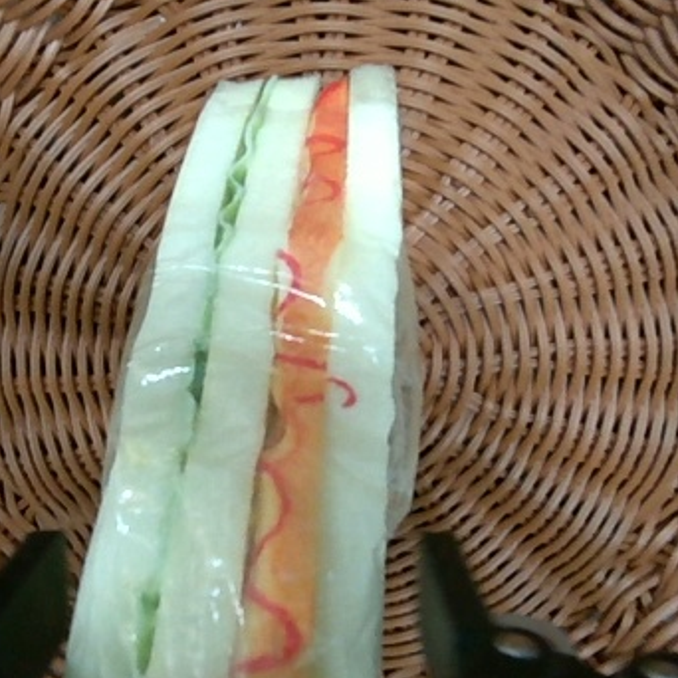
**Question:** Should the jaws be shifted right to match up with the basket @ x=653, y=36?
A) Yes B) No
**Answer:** A)

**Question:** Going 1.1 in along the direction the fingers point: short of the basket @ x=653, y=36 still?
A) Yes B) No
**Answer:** A)

